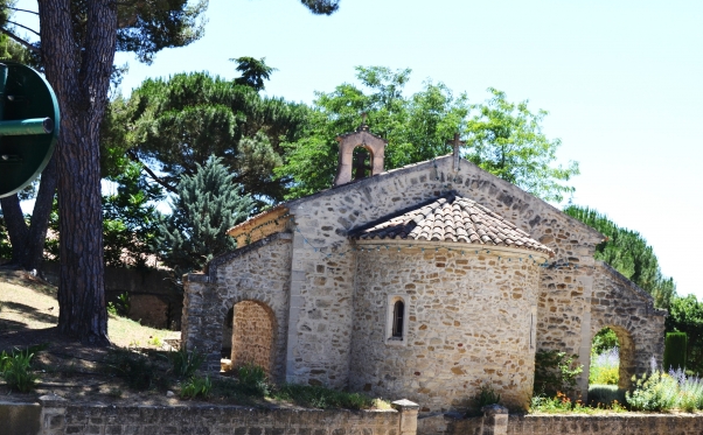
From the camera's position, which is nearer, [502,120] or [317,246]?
[317,246]

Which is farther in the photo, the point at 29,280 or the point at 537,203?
the point at 29,280

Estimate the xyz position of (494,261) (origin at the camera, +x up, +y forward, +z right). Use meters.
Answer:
(-1.00, 18.07, 3.23)

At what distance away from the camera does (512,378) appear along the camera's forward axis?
59.5ft

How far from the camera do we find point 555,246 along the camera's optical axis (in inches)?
840

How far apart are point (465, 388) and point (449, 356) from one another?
82 centimetres

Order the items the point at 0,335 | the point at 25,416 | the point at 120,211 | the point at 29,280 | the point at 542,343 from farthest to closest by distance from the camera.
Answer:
the point at 120,211
the point at 29,280
the point at 542,343
the point at 0,335
the point at 25,416

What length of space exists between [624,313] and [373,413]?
10686 mm

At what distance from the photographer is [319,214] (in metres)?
19.3

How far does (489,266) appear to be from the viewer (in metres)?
18.0

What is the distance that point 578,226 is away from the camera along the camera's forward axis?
21.5 m

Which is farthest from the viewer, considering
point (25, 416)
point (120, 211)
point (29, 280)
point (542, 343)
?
point (120, 211)

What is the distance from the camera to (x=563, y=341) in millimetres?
21079

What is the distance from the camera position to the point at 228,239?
29311 millimetres

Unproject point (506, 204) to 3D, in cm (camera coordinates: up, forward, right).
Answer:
(34, 2107, 407)

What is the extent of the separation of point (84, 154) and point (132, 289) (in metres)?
15.7

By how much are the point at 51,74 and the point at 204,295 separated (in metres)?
5.70

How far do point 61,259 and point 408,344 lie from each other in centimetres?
773

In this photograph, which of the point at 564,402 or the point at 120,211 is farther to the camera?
the point at 120,211

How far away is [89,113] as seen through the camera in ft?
56.9

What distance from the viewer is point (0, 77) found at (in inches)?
138

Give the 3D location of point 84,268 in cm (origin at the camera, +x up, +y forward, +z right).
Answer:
(-109, 1721, -563)

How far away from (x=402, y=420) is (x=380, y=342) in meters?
3.65
